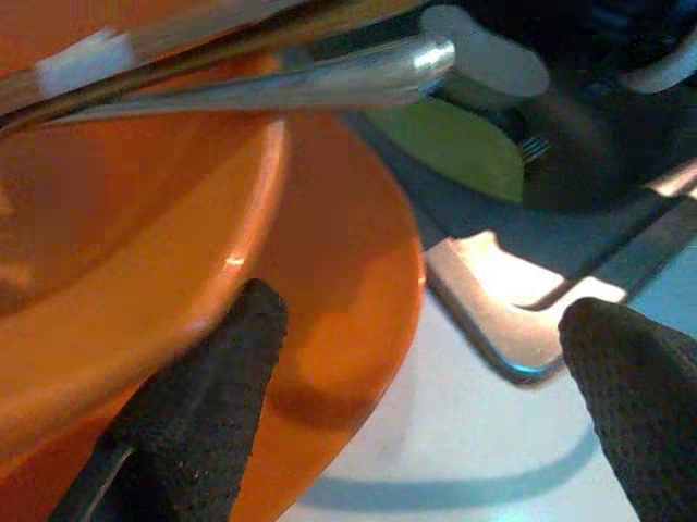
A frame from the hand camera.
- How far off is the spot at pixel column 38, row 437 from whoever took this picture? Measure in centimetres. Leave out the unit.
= 6.6
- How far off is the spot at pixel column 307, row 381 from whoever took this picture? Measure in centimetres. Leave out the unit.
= 12.6
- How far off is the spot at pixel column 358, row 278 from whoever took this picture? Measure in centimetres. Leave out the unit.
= 14.2
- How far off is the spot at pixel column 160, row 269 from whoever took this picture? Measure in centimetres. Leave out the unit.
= 7.8
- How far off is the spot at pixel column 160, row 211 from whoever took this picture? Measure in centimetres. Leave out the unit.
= 8.9
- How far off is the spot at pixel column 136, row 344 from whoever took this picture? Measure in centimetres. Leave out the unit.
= 6.6
